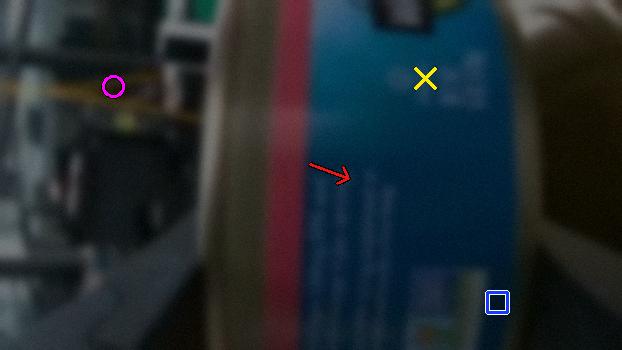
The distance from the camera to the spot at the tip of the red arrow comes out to 8.0 centimeters.
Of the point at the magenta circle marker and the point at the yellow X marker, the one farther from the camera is the point at the magenta circle marker.
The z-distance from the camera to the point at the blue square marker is 8.4 centimeters.
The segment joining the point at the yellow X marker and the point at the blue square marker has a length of 3.1 centimeters.
